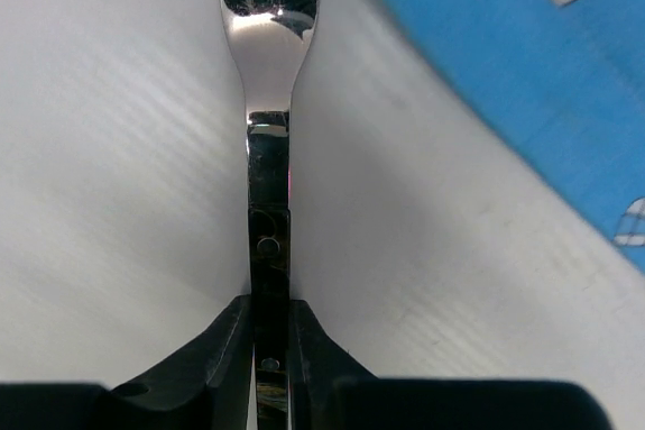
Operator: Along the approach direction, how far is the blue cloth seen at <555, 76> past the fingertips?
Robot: Approx. 1.0 inches.
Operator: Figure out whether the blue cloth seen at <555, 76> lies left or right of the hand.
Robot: Confirmed: right.
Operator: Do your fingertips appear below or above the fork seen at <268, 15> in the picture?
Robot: In the picture, the fingertips are below the fork seen at <268, 15>.
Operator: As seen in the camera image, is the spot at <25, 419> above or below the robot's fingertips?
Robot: In the camera image, the spot at <25, 419> is below the robot's fingertips.
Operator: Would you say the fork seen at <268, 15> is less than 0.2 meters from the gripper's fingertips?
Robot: Yes
